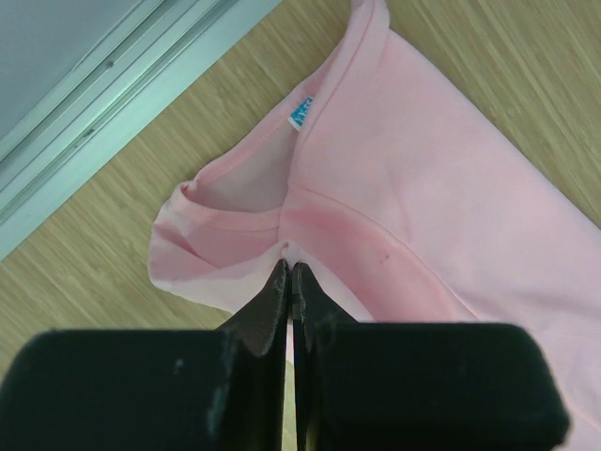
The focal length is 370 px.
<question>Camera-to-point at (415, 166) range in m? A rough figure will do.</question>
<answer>0.26 meters.</answer>
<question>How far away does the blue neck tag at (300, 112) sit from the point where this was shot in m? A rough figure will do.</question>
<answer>0.26 meters.</answer>
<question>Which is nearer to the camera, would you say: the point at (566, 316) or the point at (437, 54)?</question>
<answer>The point at (437, 54).</answer>
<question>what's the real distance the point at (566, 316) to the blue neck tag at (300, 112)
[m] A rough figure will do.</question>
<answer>0.26 meters.</answer>
